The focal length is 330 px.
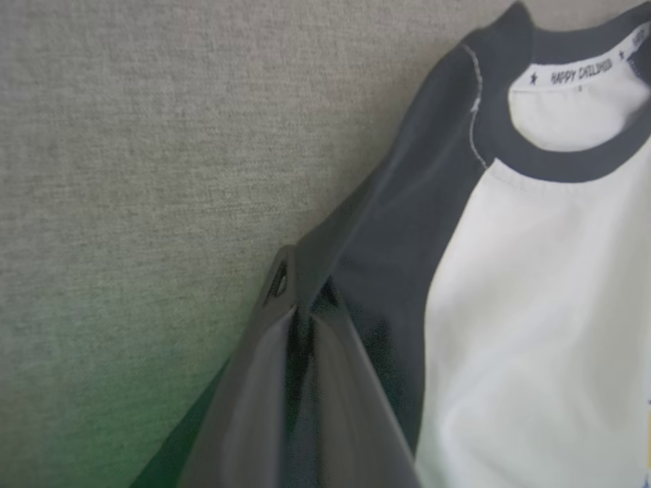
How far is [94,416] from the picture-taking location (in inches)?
3.27

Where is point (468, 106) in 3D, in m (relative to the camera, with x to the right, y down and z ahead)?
(0.052, -0.051, 0.124)

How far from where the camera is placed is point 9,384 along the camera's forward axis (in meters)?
0.075

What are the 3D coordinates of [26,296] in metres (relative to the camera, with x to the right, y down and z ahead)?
(-0.077, 0.014, 0.076)

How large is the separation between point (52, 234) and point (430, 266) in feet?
0.384

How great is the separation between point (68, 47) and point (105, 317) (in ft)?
0.246

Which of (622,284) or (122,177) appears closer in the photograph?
(122,177)

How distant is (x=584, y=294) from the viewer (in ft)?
0.484

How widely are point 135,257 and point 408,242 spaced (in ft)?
0.285

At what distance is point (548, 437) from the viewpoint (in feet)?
0.458

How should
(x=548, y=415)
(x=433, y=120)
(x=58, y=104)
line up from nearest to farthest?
(x=58, y=104), (x=433, y=120), (x=548, y=415)

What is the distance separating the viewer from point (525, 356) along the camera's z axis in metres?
0.134

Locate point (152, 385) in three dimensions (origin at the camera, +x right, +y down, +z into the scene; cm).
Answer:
(-4.8, 4.0, 8.8)

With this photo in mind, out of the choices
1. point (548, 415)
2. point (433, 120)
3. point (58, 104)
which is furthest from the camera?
point (548, 415)

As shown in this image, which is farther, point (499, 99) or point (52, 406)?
point (499, 99)

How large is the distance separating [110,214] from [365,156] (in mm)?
80

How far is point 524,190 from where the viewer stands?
139 mm

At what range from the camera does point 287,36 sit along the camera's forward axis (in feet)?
0.334

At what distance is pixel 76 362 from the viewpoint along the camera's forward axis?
8.1 cm

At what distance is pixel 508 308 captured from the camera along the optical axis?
13.0 cm

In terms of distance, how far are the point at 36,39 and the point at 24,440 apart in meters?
0.108

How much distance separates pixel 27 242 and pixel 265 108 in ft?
0.248

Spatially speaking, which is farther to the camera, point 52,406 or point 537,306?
point 537,306
